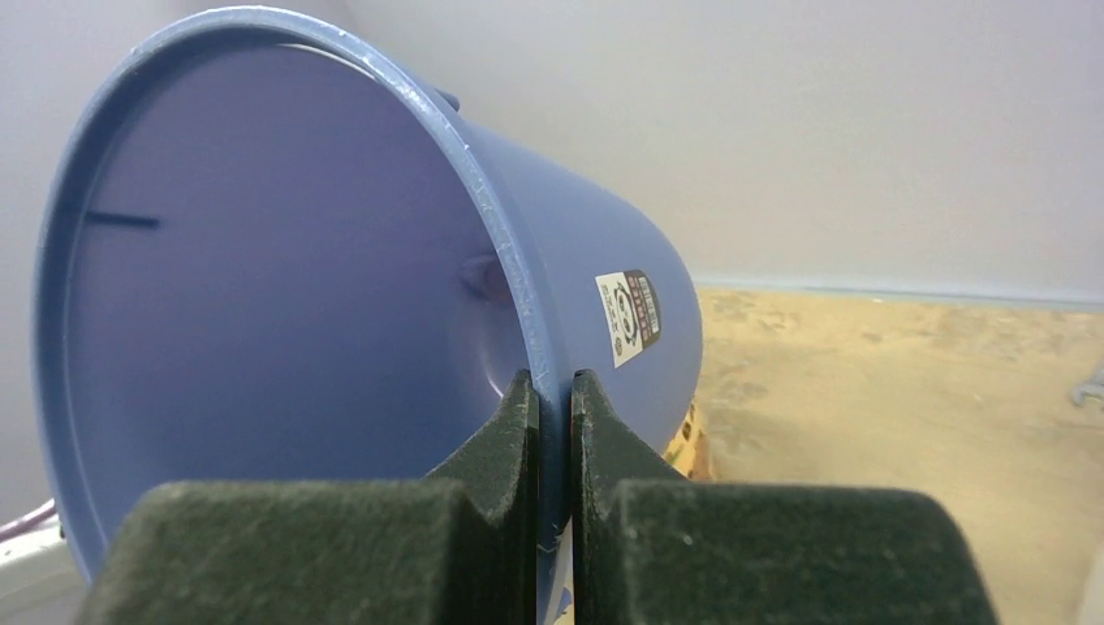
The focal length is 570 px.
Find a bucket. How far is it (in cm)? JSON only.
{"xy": [323, 257], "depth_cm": 26.8}
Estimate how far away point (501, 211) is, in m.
0.123
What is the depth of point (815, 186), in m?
0.716
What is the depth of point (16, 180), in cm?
63.3
